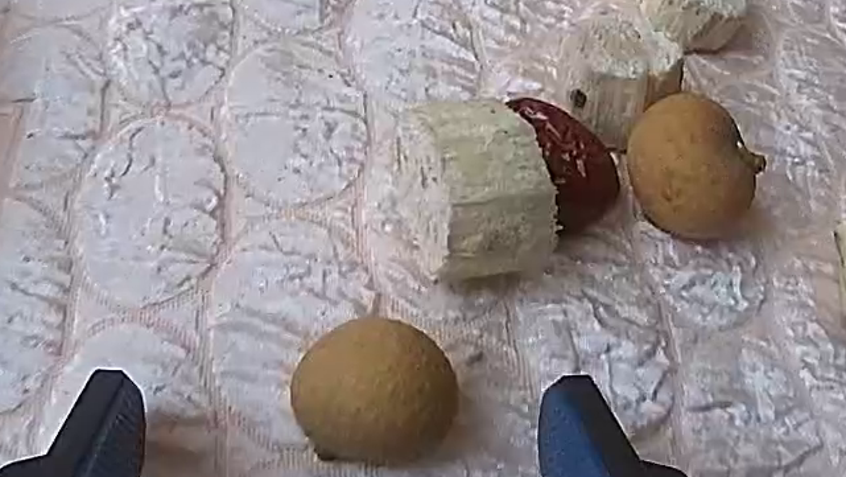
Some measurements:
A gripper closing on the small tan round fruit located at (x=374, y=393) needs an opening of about 2.5 centimetres.
